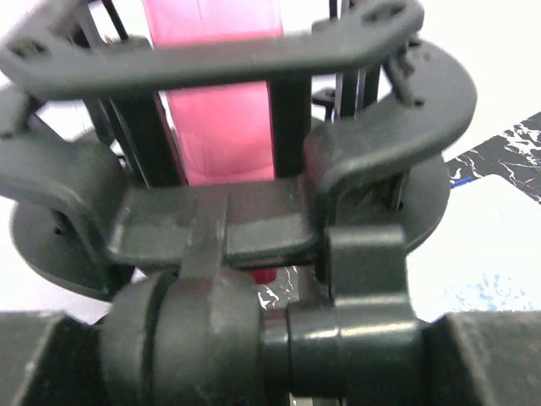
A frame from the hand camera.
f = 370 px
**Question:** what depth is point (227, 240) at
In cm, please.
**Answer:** 8.2

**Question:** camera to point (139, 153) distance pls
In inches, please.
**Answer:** 3.5

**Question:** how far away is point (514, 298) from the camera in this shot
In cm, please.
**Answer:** 29.6

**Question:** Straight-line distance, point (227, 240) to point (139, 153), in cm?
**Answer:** 3.1

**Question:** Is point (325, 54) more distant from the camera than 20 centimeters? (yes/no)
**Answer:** No

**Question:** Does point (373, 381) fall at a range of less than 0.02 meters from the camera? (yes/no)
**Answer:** No

